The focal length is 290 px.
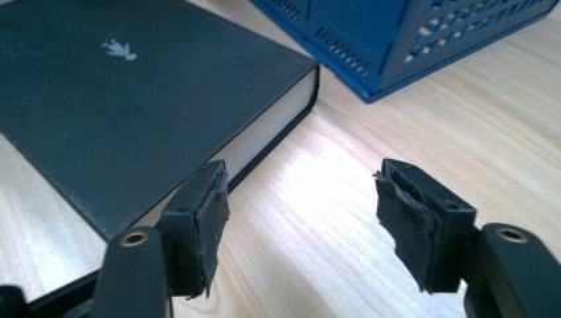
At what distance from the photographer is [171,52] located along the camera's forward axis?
0.578 feet

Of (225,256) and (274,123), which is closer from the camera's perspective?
(225,256)

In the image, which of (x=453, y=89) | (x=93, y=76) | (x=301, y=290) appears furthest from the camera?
(x=453, y=89)

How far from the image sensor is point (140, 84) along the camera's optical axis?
0.159 meters

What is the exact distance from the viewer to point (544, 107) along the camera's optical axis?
0.715 feet

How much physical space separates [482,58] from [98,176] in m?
0.302

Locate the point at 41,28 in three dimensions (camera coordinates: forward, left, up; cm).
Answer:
(18.6, 15.5, 8.5)

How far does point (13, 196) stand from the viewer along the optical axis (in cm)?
15.8

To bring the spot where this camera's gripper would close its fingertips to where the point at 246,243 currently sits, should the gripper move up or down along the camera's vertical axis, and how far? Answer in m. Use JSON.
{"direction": "down", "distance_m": 0.037}

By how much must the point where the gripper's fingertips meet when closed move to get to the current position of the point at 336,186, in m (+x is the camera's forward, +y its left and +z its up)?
(0.059, -0.025, -0.010)

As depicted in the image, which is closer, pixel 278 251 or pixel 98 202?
pixel 98 202

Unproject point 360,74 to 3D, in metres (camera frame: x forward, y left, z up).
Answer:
(0.210, -0.059, 0.061)

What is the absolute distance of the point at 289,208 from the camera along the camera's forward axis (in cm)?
16.1

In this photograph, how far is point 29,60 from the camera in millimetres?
167

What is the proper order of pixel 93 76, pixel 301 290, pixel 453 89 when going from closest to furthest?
pixel 301 290 < pixel 93 76 < pixel 453 89

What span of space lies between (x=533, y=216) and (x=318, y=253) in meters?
0.129

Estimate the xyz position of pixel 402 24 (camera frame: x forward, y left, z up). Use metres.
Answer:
(0.166, -0.071, 0.078)

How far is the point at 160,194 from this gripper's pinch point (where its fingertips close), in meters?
0.060

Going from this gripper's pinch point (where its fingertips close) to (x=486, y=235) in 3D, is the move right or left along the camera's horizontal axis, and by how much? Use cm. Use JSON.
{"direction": "right", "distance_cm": 3.7}

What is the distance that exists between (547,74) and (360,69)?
0.171 metres

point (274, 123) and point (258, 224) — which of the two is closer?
point (258, 224)

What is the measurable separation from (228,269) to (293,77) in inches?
4.30

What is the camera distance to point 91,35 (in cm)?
18.3

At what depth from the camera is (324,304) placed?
0.440 feet

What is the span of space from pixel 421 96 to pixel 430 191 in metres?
0.169

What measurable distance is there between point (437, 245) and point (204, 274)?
5.9 centimetres

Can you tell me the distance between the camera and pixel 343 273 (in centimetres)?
14.2
